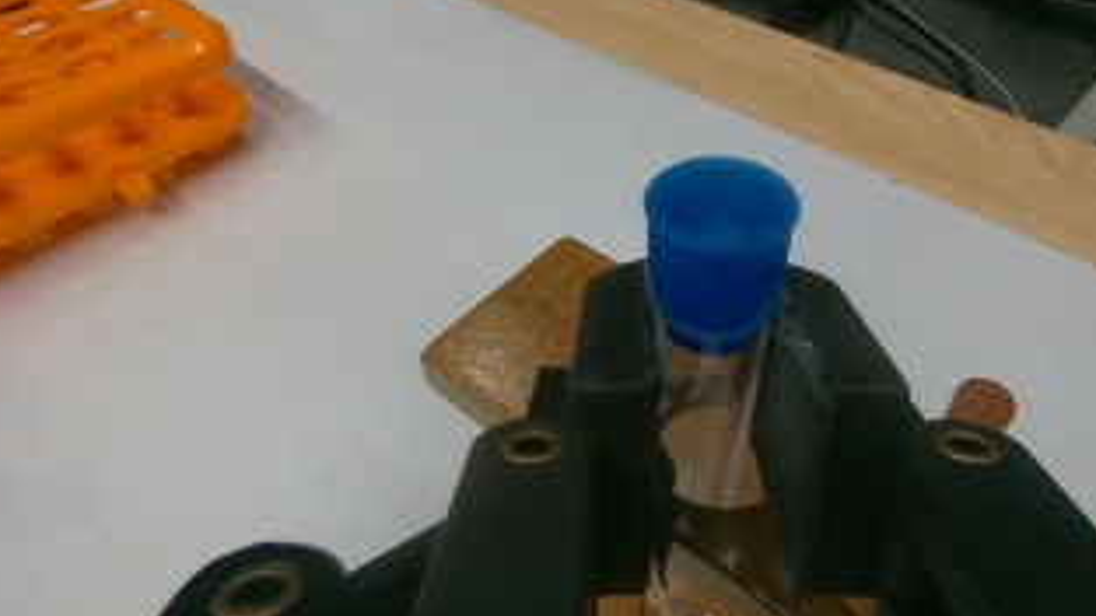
Operator: If a hand at the photo's centre retreats from the blue cap at <719, 201>, does it go right or left?
Robot: left
Operator: Which half of a non-mirrored copy of this photo contains the part of the orange rack at <61, 92>, right or left?
Robot: left
